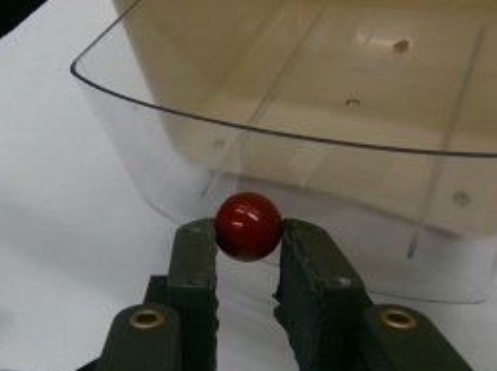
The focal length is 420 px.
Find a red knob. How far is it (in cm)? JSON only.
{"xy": [248, 225], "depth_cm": 9.7}
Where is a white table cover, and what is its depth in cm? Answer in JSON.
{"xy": [2, 191], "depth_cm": 22.0}
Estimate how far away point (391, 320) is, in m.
0.071
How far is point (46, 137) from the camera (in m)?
0.239
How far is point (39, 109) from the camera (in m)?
0.257
